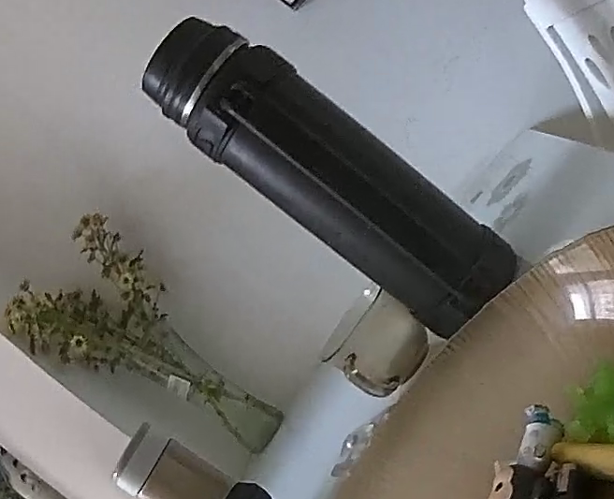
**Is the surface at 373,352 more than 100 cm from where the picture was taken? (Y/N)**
N

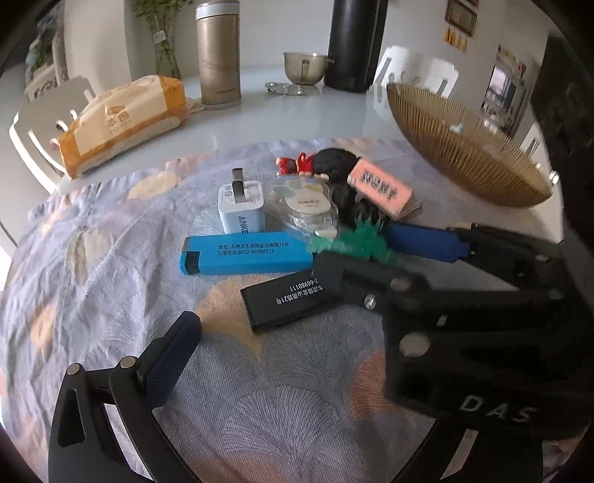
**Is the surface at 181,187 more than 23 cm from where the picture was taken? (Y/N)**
N

